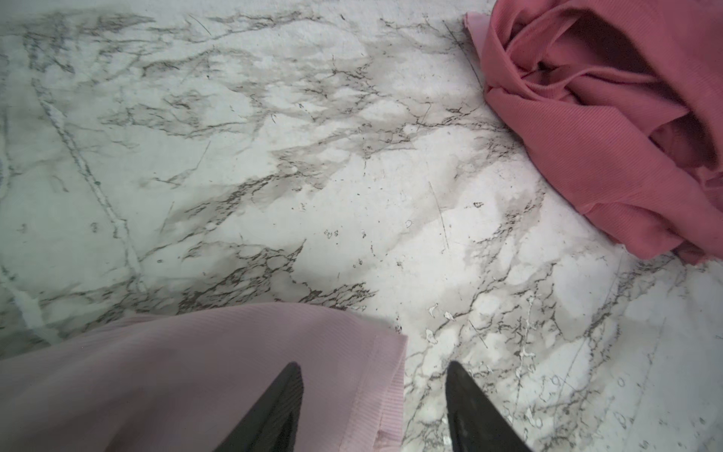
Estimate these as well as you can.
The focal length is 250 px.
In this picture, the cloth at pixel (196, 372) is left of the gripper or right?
left
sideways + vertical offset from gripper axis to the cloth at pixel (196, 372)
3.5 in to the left, then 1.2 in down
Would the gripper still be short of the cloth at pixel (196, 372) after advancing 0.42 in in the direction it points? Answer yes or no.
yes
